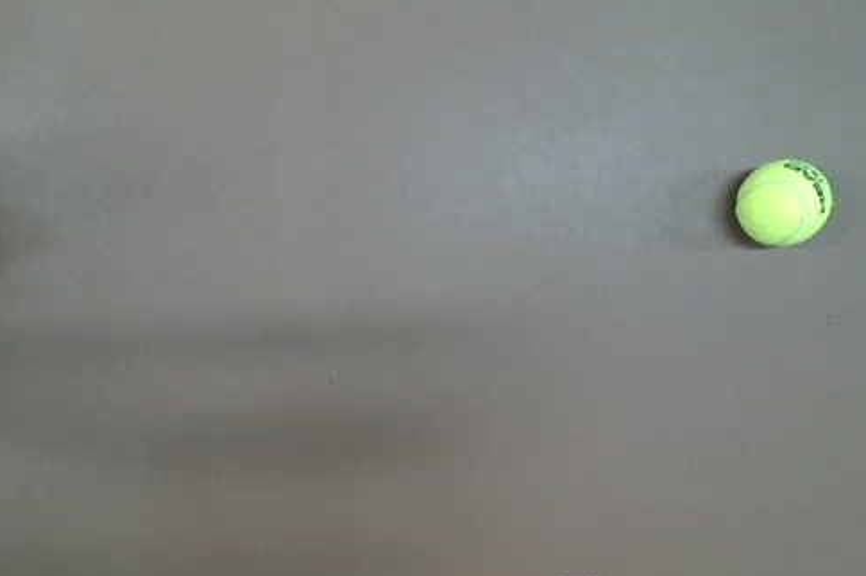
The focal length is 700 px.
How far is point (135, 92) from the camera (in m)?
0.594
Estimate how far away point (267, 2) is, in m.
0.572
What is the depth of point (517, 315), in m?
0.602
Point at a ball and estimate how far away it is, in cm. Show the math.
Location: (784, 203)
Edges: (783, 160), (783, 245)
Size in pixels = 245 − 160 = 85 px
True size ≈ 6.5 cm
Depth = focal length × true size ÷ size in pixels = 700 × 6.5 ÷ 85 = 53.5 cm
